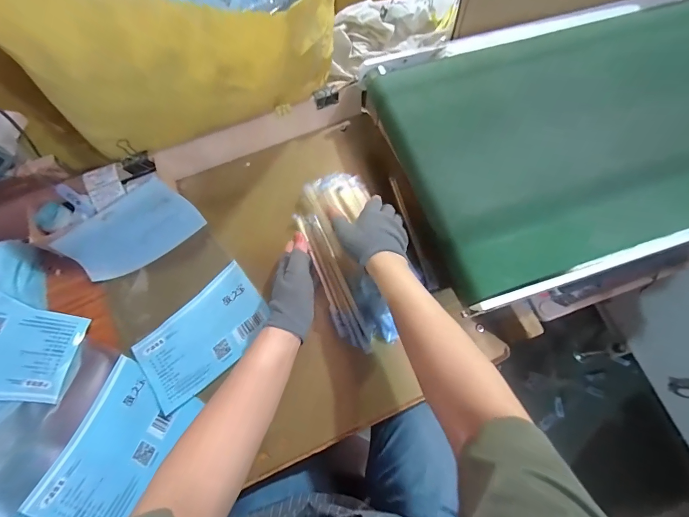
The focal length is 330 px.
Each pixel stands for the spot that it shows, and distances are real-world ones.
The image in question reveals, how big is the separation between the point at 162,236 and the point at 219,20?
1.137ft

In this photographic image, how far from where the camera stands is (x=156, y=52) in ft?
1.155

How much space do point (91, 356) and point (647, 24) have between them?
1.026m

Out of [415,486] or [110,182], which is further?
[110,182]

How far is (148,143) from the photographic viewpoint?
0.523 m

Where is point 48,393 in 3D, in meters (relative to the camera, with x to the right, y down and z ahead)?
(-0.394, 0.180, 0.442)

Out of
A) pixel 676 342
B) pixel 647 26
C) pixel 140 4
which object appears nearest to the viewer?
pixel 140 4

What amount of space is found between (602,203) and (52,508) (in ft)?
2.618

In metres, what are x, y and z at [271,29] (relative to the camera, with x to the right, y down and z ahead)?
(-0.074, -0.231, 0.336)

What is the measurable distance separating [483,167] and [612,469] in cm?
97.7

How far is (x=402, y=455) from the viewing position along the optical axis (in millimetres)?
463

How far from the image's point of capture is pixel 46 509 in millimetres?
403

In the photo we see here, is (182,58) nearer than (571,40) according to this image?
Yes

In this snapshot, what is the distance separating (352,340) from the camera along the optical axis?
0.485 metres

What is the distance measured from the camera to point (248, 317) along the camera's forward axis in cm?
49.8

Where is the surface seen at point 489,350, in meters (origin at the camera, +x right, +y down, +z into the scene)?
(0.215, 0.137, 0.493)

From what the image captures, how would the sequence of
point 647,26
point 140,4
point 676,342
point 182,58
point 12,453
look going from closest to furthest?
1. point 140,4
2. point 182,58
3. point 12,453
4. point 647,26
5. point 676,342

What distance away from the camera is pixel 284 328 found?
39.2 cm

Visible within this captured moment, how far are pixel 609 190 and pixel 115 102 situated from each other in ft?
2.214

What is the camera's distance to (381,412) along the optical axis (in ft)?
1.515

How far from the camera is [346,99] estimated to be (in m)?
0.590

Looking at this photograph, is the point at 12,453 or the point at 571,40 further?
the point at 571,40

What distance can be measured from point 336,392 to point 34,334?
433 millimetres
